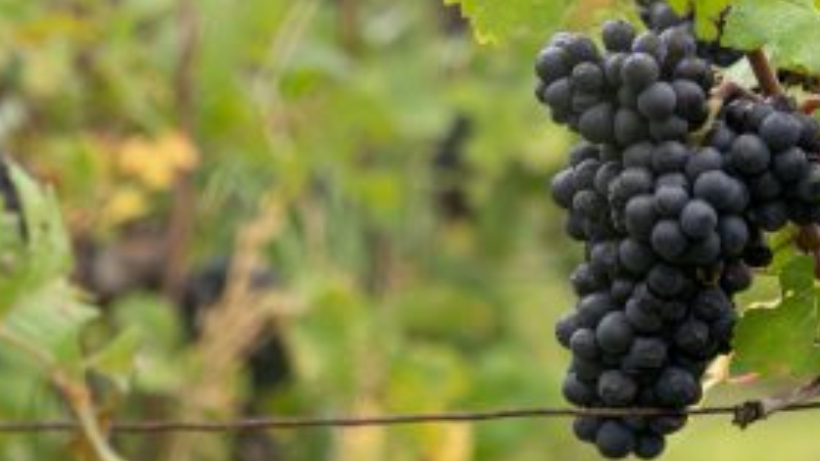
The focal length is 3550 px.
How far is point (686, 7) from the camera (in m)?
1.084
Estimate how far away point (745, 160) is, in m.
1.074
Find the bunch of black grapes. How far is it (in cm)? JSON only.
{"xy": [668, 218], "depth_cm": 106.5}
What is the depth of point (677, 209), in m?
1.064
